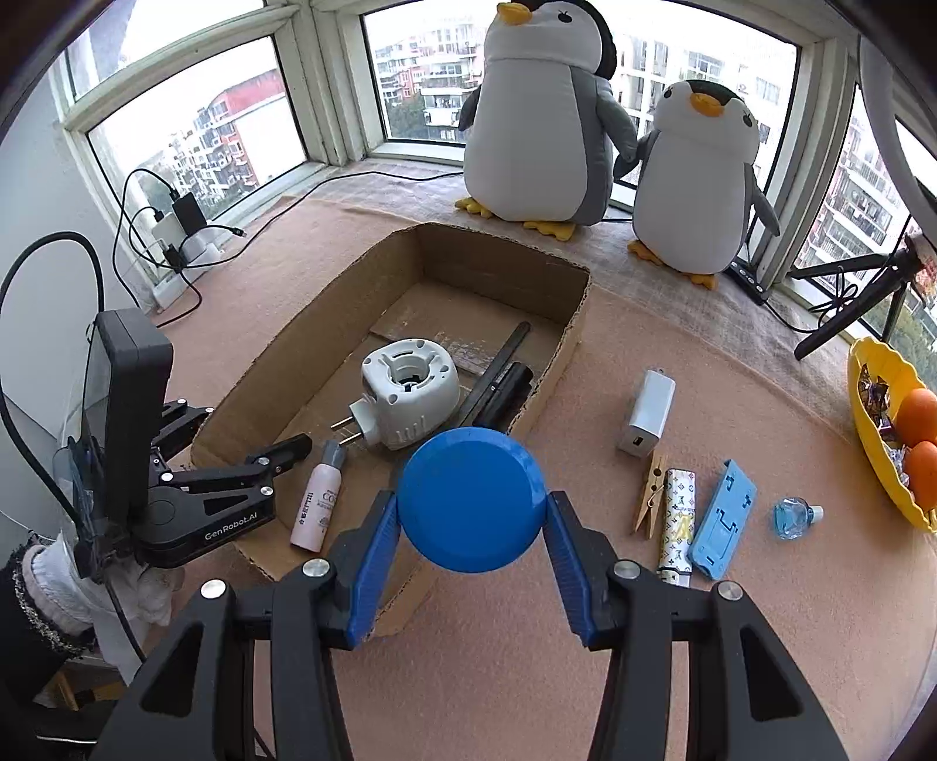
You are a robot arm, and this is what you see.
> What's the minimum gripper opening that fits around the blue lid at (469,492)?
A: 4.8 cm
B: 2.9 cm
A: 4.8 cm
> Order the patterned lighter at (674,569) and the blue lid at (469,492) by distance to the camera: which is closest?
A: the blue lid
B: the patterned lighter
A: the blue lid
